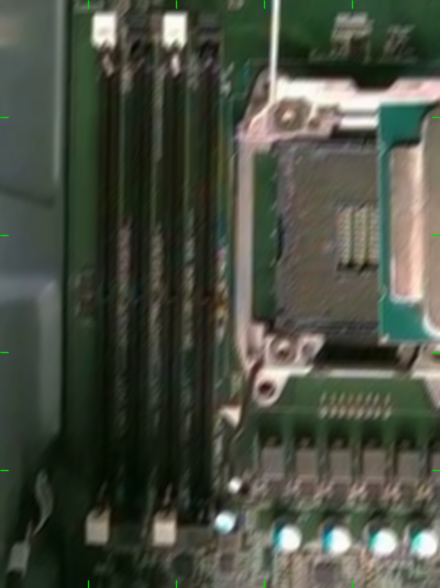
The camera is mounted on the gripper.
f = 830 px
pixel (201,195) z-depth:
254 millimeters.
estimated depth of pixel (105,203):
255 millimeters.
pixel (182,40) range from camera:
238 millimeters.
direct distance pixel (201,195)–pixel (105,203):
30 millimeters.
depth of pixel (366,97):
243 millimeters.
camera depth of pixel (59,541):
257 millimeters.
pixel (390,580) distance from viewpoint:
262 millimeters.
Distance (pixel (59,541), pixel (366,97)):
164 millimeters.
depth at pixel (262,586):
262 millimeters.
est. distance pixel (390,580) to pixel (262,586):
40 millimeters.
